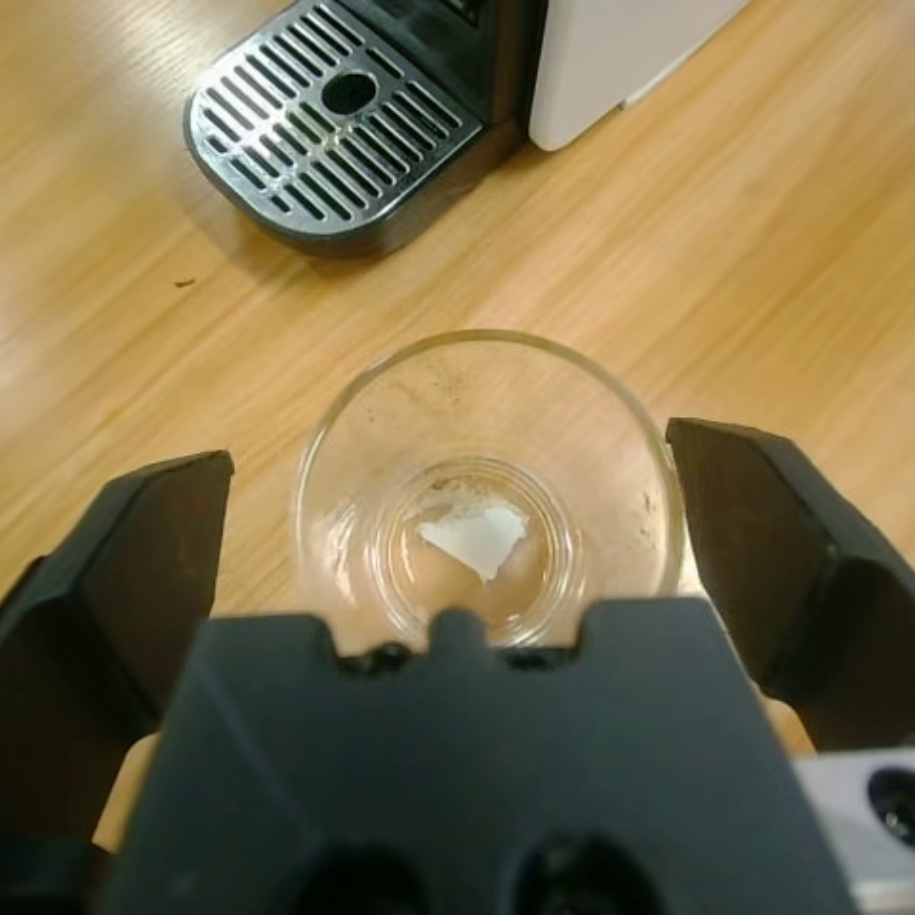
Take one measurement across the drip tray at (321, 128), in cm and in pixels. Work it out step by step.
True size ≈ 7.4 cm
Edge pixels: (241, 204), (395, 50)
Size in the image = √((395 − 241)² + (204 − 50)²) = 218 px
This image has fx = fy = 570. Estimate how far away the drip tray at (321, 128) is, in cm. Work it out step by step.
Distance from the camera = focal length × true size / size in the image = 570 × 7.4 / 218 = 19.3 cm
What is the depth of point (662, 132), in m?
0.214
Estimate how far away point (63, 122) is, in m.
0.214
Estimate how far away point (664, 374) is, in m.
0.195
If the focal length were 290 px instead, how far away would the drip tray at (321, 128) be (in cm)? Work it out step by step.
Distance from the camera = focal length × true size / size in the image = 290 × 7.4 / 218 = 9.8 cm
